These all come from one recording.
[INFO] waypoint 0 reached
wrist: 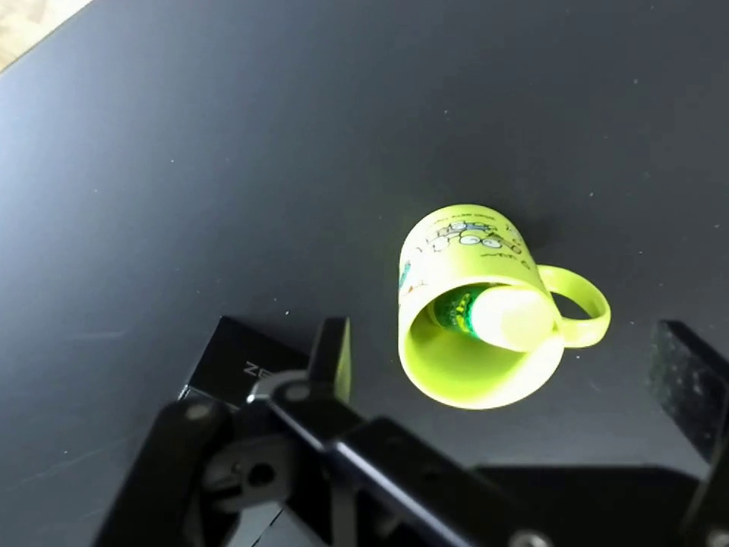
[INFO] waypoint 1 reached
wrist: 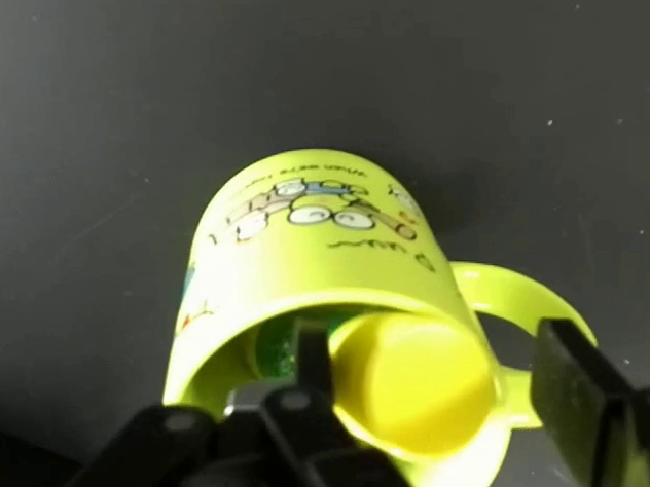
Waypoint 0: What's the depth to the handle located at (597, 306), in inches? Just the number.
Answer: 12.4
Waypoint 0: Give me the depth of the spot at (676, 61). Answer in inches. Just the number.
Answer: 12.0
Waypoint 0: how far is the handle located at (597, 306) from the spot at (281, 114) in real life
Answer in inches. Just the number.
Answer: 8.5
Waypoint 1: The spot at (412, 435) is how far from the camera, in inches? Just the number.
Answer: 6.7
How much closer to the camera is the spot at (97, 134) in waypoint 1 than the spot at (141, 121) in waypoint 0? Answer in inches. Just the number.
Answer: 3.8
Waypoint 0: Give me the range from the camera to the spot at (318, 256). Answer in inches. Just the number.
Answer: 14.7
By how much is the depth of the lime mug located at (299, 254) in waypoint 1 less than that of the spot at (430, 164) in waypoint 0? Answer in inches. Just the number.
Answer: 6.4
